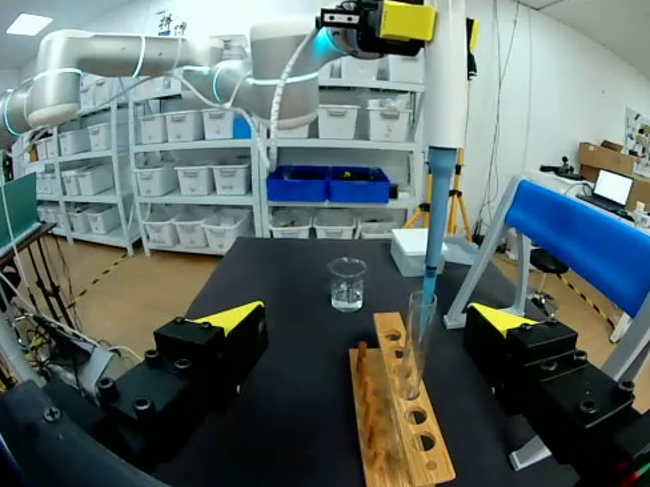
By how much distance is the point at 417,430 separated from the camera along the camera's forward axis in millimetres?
201

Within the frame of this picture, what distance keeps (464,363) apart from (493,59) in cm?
273.3

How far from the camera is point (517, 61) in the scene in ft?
5.953

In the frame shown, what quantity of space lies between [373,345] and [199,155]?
2.440m

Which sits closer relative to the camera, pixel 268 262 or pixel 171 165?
pixel 268 262

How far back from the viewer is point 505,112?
6.727 ft

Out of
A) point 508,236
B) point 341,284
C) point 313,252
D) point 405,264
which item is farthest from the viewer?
point 508,236

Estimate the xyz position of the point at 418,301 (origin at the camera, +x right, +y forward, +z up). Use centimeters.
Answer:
(6.6, 19.3, -4.3)

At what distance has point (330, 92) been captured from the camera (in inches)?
78.88

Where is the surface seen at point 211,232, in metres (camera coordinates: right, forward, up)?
(-0.878, 2.039, 0.067)

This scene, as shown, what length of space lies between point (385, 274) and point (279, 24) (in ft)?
1.751

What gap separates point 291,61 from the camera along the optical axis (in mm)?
299

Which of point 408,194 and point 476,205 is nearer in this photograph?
point 408,194

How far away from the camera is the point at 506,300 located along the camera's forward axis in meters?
0.488

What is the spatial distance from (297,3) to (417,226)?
221.5 centimetres

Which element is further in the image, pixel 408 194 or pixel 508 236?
pixel 508 236

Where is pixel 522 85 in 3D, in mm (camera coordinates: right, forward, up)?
(1895, 1912, 1513)

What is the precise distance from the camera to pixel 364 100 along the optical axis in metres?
2.009

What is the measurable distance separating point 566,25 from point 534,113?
133.3 cm

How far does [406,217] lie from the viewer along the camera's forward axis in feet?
7.659

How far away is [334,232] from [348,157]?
0.742 meters

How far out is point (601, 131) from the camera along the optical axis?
193.0 centimetres

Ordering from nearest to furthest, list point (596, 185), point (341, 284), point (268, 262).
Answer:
point (341, 284) < point (268, 262) < point (596, 185)
